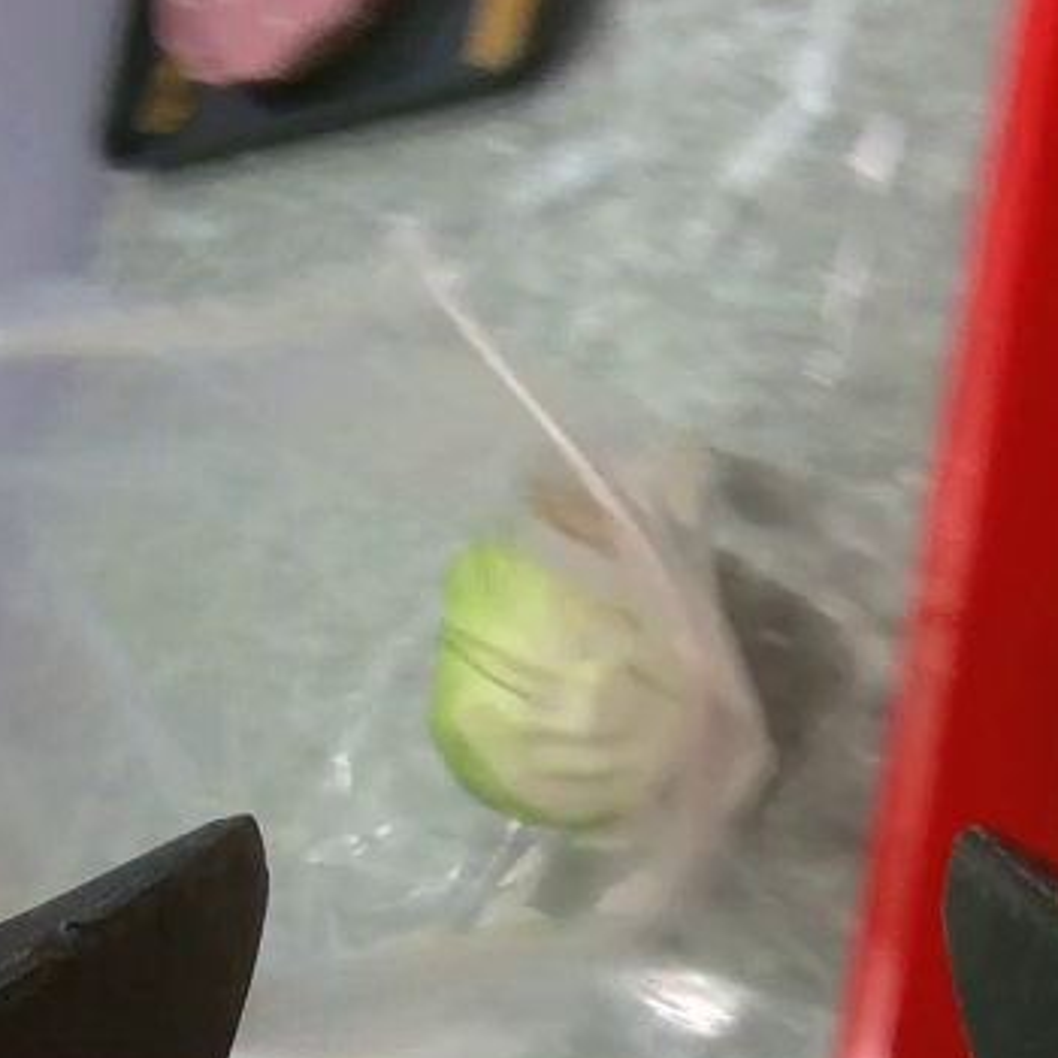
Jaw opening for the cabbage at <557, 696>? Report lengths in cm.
About 8 centimeters, judging by the image.
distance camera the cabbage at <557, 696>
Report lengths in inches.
That's 13 inches.
